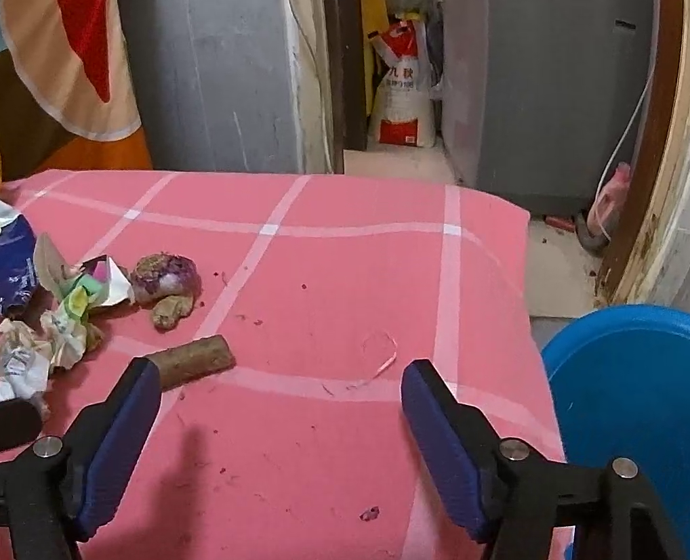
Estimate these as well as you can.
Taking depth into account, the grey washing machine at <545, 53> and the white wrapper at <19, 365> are 102.5 centimetres apart.
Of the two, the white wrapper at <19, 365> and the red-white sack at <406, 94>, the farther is the red-white sack.
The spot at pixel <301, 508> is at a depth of 10.8 centimetres.
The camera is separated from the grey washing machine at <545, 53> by 76.5 centimetres.
